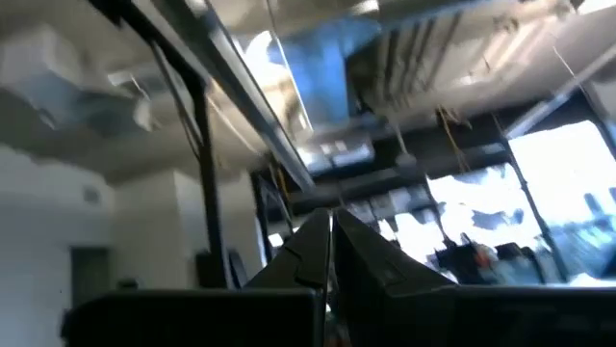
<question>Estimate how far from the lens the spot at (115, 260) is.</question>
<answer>429cm</answer>
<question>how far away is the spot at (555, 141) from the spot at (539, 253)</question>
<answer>171cm</answer>
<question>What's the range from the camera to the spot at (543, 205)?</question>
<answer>465cm</answer>
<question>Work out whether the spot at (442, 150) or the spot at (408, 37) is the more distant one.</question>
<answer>The spot at (442, 150)</answer>
